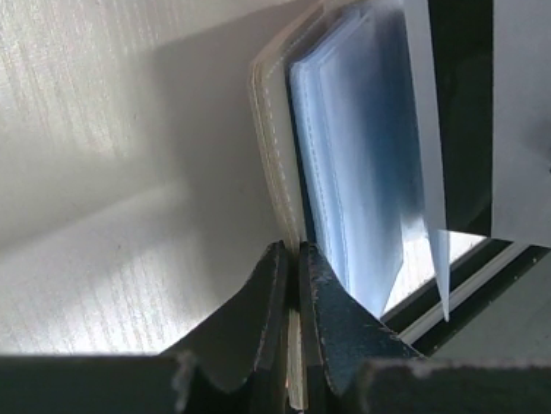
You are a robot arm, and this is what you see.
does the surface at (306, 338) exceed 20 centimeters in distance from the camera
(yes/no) no
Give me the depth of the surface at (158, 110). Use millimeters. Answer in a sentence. In camera coordinates, the surface at (158, 110) has a depth of 150 millimeters.
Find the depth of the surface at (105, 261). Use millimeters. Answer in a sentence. The surface at (105, 261) has a depth from the camera of 153 millimeters.
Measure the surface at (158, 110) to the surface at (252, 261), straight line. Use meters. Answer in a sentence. The direct distance between the surface at (158, 110) and the surface at (252, 261) works out to 0.06 meters.
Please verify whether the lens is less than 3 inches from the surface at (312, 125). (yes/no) no
